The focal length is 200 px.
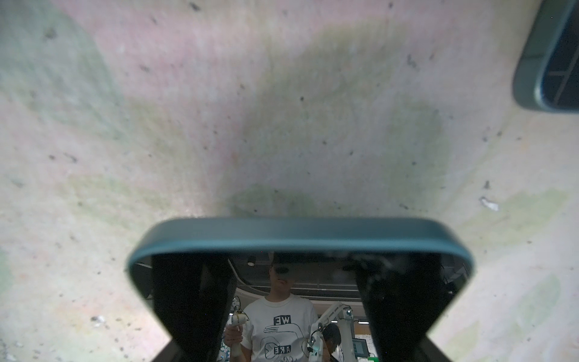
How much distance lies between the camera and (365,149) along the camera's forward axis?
0.074m

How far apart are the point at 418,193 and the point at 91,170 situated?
12.0 cm

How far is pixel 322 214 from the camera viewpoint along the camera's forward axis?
8.3cm

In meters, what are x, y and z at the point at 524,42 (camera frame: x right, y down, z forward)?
(0.074, -0.043, 0.064)

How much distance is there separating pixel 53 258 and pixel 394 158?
13.6cm

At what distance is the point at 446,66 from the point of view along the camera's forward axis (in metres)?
0.065

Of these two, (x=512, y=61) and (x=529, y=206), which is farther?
(x=529, y=206)

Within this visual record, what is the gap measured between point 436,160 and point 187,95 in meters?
0.090

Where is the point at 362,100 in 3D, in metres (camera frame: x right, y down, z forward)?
(0.023, -0.027, 0.067)

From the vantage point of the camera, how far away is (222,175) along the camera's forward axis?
0.073 m

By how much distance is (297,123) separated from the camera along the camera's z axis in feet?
0.223

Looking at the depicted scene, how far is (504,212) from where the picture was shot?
91 mm

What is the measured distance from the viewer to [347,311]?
3.59 inches

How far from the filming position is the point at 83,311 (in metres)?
0.091

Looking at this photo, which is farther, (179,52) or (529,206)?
(529,206)

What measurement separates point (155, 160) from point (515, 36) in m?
0.121
